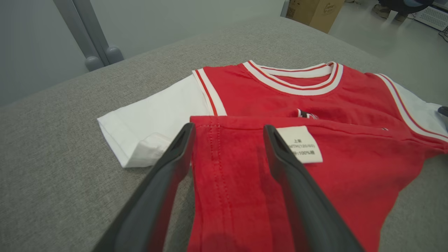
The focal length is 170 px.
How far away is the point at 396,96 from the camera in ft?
0.730

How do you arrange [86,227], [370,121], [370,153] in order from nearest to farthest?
[86,227]
[370,153]
[370,121]

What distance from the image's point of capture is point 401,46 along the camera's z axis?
1348 millimetres

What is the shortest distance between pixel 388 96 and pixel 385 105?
0.018m

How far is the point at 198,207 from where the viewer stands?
10.0cm

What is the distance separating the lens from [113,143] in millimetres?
152

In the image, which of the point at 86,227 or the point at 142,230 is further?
the point at 86,227

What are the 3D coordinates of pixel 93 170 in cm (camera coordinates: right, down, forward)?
(-10.5, 4.1, 13.7)

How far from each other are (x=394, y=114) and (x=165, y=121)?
0.922ft

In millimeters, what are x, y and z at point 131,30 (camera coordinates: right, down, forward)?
(-267, -264, 497)

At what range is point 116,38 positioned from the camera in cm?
48.3

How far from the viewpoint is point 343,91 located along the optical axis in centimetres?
22.8

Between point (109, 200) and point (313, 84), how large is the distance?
0.256 metres

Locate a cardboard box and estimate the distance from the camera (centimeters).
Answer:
(315, 11), 91.2 centimeters

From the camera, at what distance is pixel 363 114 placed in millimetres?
192

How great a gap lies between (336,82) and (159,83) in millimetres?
240

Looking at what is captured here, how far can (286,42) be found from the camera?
0.321m

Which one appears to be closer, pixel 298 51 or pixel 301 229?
pixel 301 229
